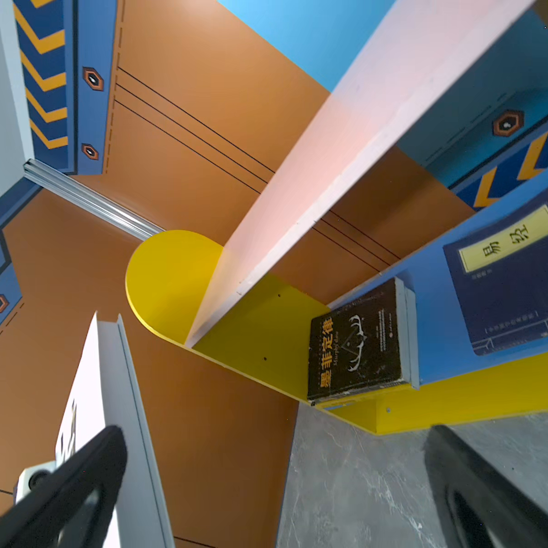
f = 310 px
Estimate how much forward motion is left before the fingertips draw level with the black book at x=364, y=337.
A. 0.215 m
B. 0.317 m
B. 0.317 m
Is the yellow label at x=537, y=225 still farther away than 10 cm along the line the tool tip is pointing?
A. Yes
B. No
A. Yes
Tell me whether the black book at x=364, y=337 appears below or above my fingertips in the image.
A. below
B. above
B. above
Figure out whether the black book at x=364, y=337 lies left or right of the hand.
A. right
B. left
A. right
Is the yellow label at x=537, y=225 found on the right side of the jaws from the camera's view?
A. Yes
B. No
A. Yes
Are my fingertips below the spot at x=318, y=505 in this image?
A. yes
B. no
B. no
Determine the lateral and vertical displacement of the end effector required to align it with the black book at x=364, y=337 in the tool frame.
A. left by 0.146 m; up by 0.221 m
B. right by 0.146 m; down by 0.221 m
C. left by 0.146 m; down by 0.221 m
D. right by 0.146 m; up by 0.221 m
B. right by 0.146 m; down by 0.221 m
